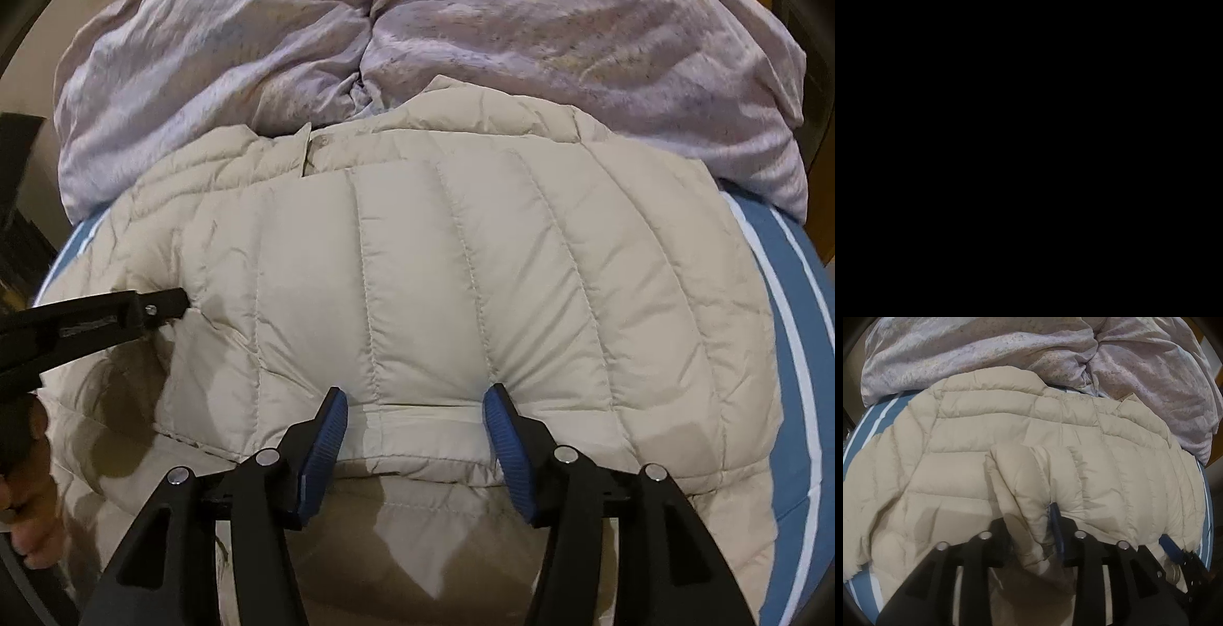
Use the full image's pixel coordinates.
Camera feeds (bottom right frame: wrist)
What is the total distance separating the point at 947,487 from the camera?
0.112m

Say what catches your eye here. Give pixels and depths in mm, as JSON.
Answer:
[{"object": "beige puffer jacket", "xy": [1009, 450], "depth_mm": 107}]

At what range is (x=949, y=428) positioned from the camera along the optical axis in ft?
0.442

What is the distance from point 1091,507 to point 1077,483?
2.4cm

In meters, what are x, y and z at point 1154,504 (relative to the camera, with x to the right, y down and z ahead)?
(0.142, 0.037, 0.121)

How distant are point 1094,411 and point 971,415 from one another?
148 mm

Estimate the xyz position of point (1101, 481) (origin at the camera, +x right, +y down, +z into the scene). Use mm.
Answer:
(63, 8, 122)

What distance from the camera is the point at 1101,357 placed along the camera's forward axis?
183mm

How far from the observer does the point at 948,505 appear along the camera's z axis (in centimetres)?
10.6

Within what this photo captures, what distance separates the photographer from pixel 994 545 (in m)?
0.075

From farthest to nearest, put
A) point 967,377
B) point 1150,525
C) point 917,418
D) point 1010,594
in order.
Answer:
1. point 967,377
2. point 917,418
3. point 1150,525
4. point 1010,594

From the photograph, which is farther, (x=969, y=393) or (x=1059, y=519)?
(x=969, y=393)

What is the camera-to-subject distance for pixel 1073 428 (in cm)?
15.5

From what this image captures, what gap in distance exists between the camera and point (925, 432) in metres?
0.130

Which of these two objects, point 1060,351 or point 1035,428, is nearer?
point 1035,428

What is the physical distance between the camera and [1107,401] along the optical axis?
195 mm

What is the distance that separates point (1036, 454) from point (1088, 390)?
20.2cm

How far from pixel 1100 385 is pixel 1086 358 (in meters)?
0.059
